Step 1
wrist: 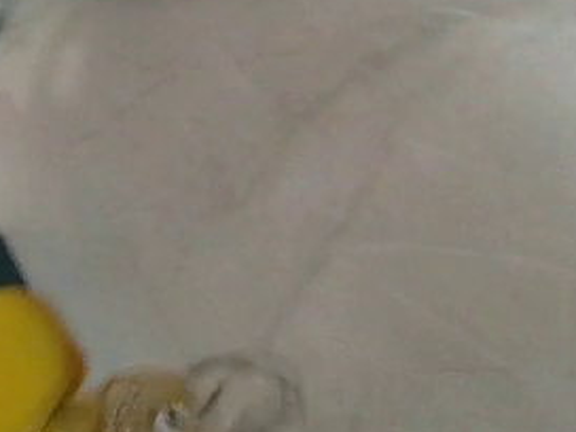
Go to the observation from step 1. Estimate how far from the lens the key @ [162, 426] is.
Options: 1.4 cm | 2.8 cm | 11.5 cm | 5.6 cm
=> 11.5 cm
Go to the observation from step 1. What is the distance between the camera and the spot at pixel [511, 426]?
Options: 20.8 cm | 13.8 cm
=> 20.8 cm
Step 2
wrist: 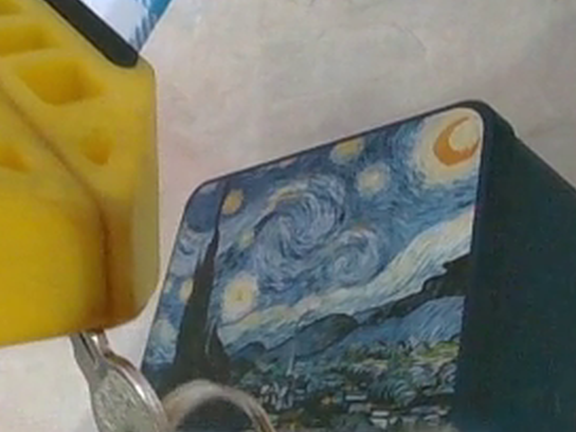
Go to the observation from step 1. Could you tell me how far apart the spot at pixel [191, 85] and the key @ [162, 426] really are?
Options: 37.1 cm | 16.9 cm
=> 16.9 cm
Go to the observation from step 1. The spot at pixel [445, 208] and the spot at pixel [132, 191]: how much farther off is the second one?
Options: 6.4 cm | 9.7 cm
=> 6.4 cm
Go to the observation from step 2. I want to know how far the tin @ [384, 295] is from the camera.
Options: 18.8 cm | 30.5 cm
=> 30.5 cm
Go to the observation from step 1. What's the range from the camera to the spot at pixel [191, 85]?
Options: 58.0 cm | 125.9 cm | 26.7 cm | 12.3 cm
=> 26.7 cm
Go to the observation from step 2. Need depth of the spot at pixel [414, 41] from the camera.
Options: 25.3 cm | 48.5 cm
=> 48.5 cm
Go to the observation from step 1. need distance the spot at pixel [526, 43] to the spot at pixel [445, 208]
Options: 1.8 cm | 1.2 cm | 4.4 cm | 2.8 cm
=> 4.4 cm
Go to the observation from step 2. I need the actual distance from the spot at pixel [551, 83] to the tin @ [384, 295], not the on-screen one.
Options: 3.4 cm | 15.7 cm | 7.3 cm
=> 15.7 cm
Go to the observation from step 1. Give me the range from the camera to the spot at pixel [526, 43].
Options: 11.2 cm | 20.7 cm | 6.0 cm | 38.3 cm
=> 20.7 cm
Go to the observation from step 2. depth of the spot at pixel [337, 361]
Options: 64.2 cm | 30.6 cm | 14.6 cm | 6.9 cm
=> 30.6 cm
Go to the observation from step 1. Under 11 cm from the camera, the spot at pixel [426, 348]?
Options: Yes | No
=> No
